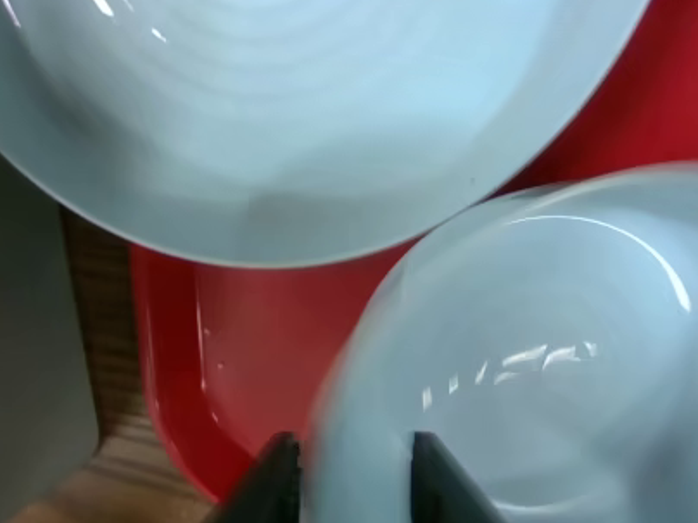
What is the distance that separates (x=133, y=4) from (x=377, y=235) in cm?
10.1

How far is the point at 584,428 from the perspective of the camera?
150 mm

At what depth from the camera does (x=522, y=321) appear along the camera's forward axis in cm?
14.7

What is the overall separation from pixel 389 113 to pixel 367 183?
2.0 cm

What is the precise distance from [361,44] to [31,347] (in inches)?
6.10

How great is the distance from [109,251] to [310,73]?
0.104 metres

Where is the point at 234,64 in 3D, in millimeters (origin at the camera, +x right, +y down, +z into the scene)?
(-33, -57, 161)

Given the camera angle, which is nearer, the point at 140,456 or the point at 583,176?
the point at 583,176

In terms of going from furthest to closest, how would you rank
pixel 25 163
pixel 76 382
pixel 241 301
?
pixel 76 382 → pixel 241 301 → pixel 25 163

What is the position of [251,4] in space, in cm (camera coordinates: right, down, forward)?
(-2.7, -7.1, 15.4)

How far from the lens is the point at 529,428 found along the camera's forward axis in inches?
5.87

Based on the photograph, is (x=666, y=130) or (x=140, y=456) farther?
(x=140, y=456)

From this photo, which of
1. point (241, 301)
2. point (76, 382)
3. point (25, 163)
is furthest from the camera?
point (76, 382)

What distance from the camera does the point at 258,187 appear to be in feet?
0.552

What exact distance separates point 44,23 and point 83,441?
0.520 ft

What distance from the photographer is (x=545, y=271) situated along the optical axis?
14.4cm

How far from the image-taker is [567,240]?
143 millimetres

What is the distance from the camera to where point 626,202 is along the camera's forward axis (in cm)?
13.8

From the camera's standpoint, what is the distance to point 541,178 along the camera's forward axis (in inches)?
5.79

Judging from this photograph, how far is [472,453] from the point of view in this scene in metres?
0.146

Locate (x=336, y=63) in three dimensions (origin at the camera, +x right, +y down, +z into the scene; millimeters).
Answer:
(-3, -54, 152)

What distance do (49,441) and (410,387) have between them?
0.150 meters
